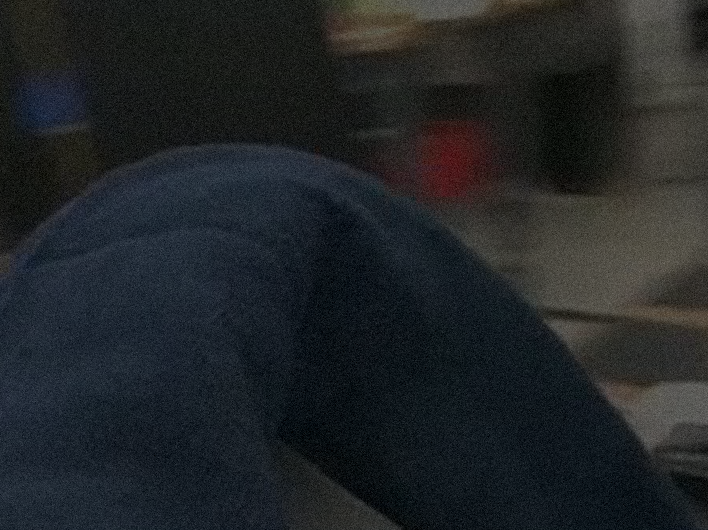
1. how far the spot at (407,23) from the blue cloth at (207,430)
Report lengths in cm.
310.5 centimetres
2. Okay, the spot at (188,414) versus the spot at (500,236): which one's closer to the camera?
the spot at (188,414)
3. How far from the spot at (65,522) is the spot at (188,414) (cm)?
1.4 centimetres
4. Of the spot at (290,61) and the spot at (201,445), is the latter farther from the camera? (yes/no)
no
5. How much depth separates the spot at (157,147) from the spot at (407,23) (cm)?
136.5 centimetres
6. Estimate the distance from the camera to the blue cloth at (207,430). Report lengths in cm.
8.1 centimetres
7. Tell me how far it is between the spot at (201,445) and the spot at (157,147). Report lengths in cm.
170.1 centimetres
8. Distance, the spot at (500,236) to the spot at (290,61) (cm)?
216.0 centimetres
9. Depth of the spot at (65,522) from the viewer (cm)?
7.1 centimetres
